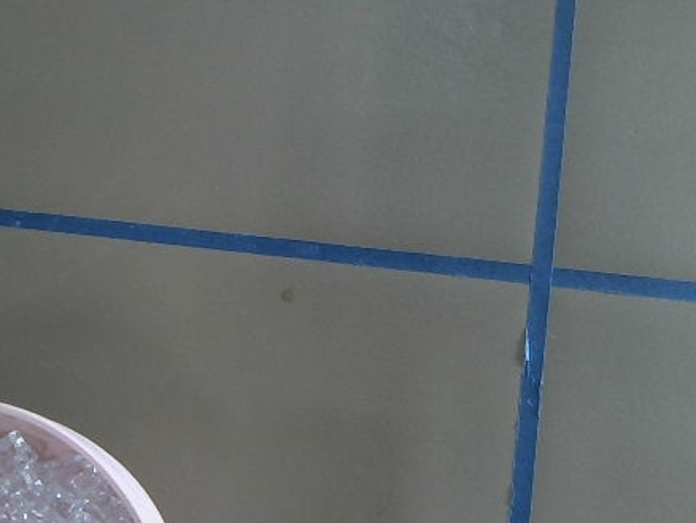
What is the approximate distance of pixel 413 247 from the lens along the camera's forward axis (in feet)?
1.287

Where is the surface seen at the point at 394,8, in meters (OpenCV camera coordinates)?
(0.026, -0.143, 0.417)

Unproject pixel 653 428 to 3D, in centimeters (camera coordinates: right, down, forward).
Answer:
(15.0, 8.2, 36.7)

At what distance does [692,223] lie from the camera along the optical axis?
38.3 cm

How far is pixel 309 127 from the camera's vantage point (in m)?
0.409

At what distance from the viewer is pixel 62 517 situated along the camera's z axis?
1.107ft

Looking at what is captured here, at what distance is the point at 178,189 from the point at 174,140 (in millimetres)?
29

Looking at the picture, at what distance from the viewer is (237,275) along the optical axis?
398 millimetres

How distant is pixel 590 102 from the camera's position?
0.398 m

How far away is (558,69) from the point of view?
40.3cm

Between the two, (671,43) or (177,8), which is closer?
(671,43)

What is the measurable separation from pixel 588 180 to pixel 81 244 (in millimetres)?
279

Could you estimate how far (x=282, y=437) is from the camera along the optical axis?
1.248ft

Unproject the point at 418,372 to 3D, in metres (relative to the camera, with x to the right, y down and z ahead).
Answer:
(0.036, 0.057, 0.381)

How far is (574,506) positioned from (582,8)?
10.34 inches

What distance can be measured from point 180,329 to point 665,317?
0.824 ft

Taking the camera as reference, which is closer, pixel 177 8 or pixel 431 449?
pixel 431 449

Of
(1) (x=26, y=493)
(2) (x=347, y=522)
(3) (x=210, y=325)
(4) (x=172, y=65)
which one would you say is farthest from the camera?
(4) (x=172, y=65)

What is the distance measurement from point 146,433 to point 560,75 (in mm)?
293

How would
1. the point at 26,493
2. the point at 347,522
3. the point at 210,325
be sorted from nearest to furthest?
the point at 26,493, the point at 347,522, the point at 210,325

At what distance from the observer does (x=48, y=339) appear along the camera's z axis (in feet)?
1.314

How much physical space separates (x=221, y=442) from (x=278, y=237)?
113 mm

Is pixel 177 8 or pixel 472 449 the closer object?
pixel 472 449
